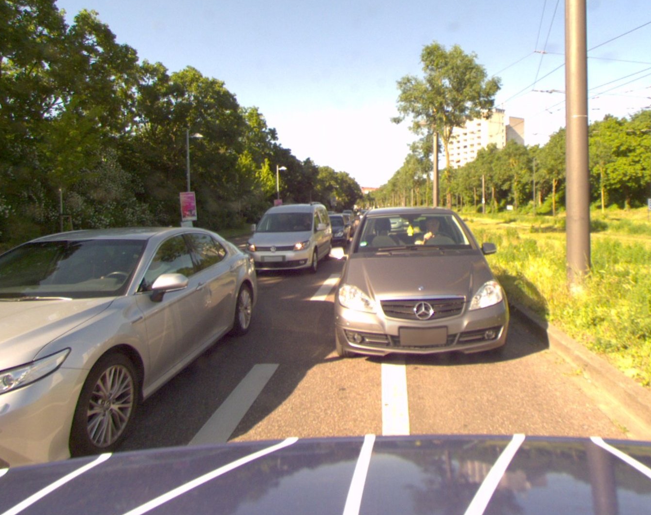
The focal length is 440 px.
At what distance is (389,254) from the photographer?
622 cm

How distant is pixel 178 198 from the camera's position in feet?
99.0

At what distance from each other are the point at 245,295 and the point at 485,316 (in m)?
3.22

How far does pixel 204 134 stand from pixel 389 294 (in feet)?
89.1

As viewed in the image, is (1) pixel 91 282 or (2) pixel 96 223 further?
(2) pixel 96 223

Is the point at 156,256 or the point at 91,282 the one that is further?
the point at 91,282

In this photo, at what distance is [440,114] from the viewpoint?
20105 millimetres

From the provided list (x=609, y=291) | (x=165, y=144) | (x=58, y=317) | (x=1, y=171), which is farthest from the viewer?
(x=165, y=144)

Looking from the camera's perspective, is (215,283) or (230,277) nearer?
(215,283)

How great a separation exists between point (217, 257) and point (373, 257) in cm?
205

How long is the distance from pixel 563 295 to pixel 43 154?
23735 mm

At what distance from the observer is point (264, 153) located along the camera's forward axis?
201 ft

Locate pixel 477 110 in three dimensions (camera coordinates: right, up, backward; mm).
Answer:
(5965, 5675, -16120)

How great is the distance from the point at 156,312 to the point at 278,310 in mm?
4254

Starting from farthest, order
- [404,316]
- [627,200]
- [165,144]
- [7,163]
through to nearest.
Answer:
[627,200] → [165,144] → [7,163] → [404,316]

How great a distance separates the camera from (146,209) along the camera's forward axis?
87.7 ft

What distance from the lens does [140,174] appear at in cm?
2880

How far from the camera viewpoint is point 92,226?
21.0 meters

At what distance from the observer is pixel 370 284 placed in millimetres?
4564

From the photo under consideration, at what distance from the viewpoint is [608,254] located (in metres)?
9.76

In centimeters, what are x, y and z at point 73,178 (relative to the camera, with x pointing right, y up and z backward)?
(-1223, 402, -2290)

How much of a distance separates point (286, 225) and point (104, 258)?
8.92m

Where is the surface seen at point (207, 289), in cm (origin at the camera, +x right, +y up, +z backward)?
(-125, -33, -501)
